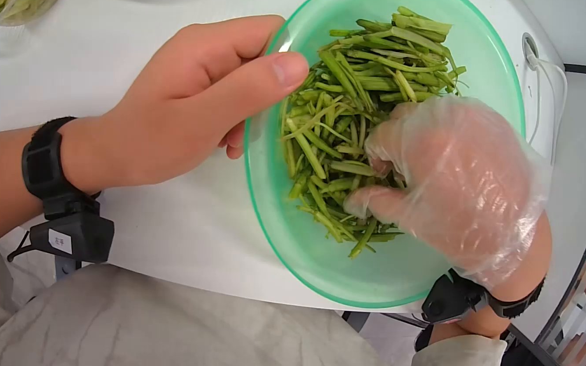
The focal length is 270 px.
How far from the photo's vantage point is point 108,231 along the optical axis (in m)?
0.144

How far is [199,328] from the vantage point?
0.208 m

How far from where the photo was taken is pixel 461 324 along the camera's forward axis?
0.769ft

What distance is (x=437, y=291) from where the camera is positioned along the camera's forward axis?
0.527 ft

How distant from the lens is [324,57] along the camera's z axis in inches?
6.92

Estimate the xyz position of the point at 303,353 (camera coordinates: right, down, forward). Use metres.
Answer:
(0.010, 0.151, 0.204)

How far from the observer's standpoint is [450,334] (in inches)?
9.82

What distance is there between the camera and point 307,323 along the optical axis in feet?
0.849

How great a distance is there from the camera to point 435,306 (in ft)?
0.509

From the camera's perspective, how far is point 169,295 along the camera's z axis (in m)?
0.232
